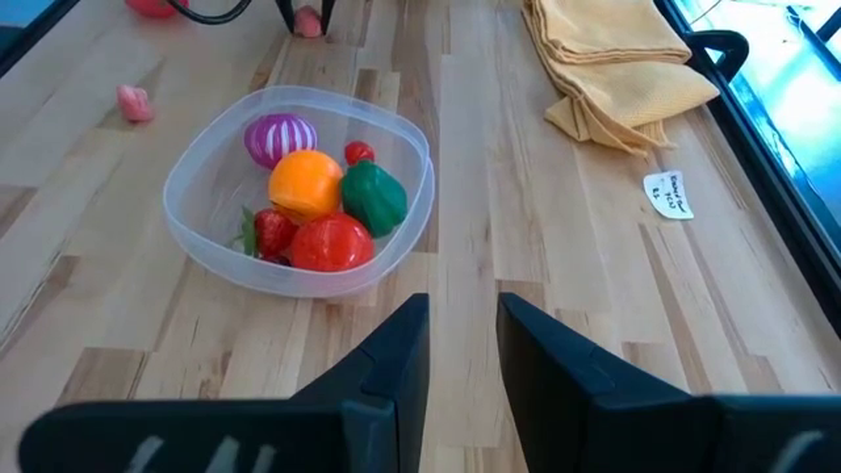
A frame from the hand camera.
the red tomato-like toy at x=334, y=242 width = 52 millimeters
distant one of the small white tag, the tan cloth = the tan cloth
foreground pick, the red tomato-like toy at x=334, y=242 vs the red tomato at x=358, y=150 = the red tomato-like toy
